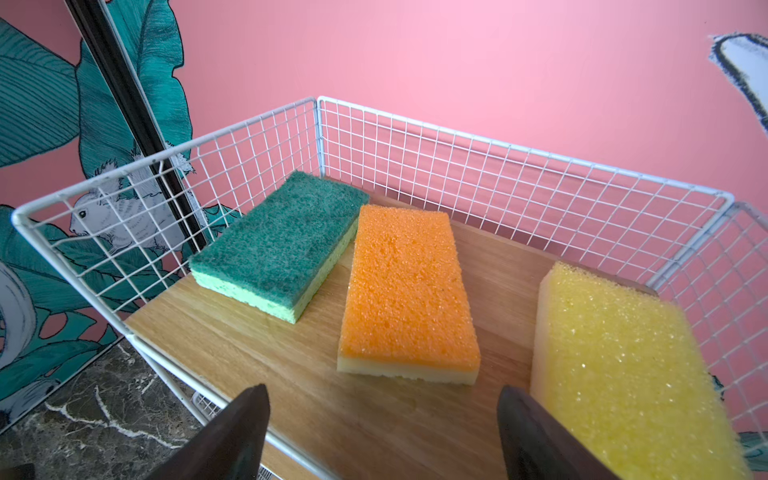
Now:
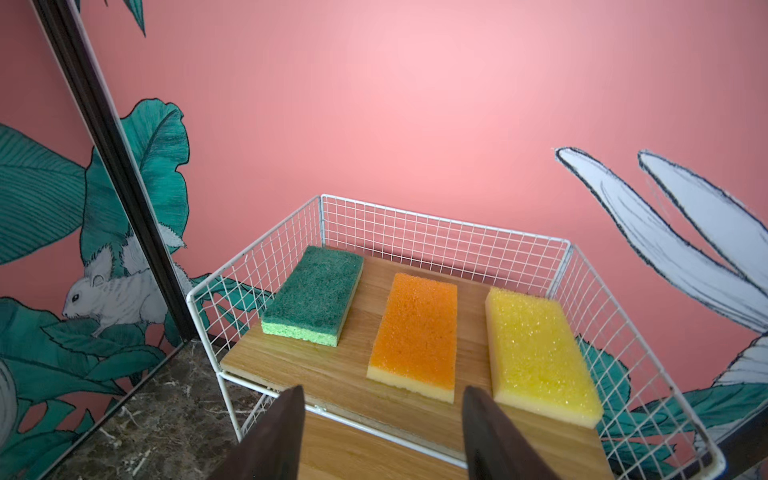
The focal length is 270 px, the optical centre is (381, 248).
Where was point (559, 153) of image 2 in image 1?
[722, 45]
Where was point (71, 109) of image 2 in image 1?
out of view
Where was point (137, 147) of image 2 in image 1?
[130, 44]
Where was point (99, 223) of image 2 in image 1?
[99, 135]
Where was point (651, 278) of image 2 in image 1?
out of view
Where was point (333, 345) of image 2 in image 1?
[289, 320]
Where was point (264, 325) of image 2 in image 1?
[196, 275]
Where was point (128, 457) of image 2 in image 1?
[139, 375]
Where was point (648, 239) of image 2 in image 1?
out of view
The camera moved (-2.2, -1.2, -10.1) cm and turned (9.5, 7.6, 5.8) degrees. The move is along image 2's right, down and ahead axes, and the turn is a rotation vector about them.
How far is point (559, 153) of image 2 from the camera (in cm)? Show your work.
Match in image 1: (722, 45)
Lens distortion: small, but non-square pixels can throw off triangulation
Depth by eye ~ 36.9 cm
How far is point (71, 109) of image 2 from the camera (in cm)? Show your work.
Match in image 1: out of view, so can't triangulate
Depth by eye ~ 47.1 cm
